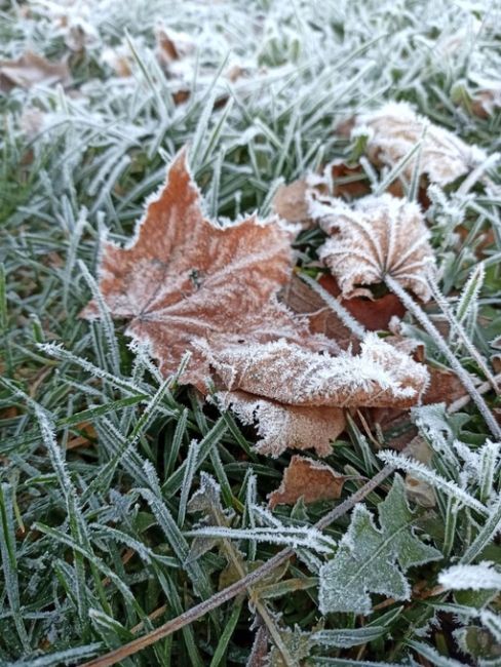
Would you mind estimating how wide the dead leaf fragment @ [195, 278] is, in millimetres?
91 millimetres
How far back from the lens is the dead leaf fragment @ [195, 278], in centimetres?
36.3 centimetres
